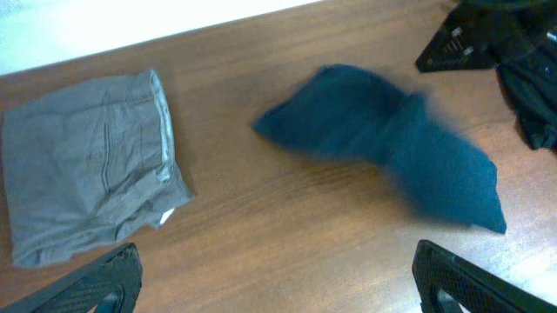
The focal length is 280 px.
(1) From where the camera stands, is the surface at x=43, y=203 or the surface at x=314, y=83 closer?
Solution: The surface at x=43, y=203.
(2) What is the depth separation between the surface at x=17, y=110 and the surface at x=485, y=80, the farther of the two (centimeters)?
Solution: 11.7 cm.
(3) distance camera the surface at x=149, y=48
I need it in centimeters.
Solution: 59.0 cm.
